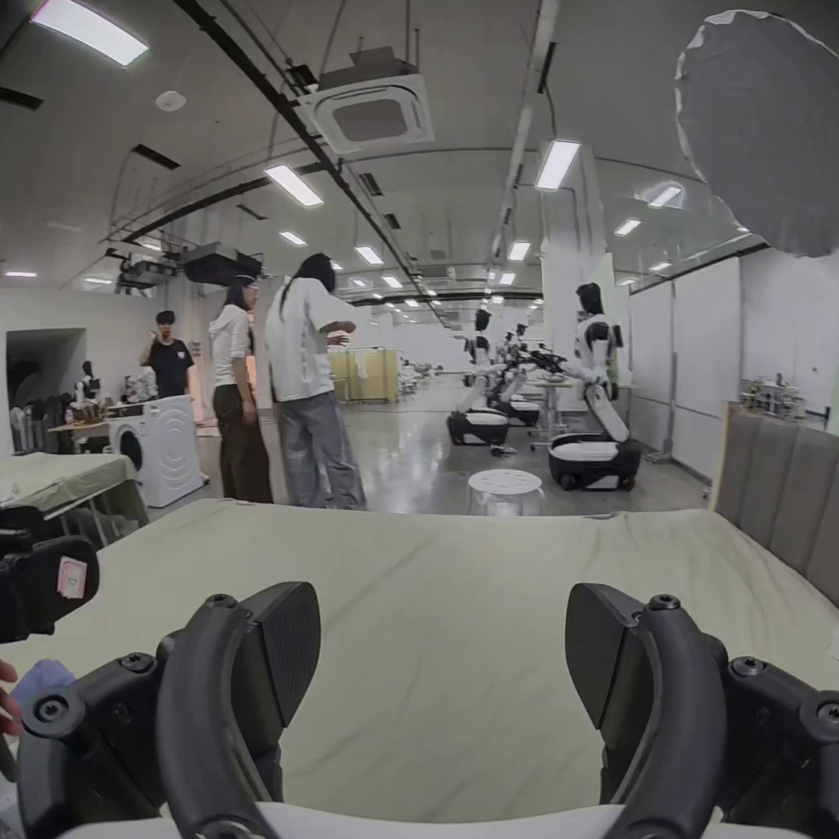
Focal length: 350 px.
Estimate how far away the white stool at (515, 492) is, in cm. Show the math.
Real size ~ 29.9 cm
Edge pixels: (469, 492), (542, 492)
Size in pixels = 542 - 469 = 73 px
Depth = focal length * real size / size in pixels = 350 * 29.9 / 73 = 143.4 cm
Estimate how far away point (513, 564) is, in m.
0.80
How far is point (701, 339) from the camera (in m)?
2.31
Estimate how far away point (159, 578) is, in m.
0.64
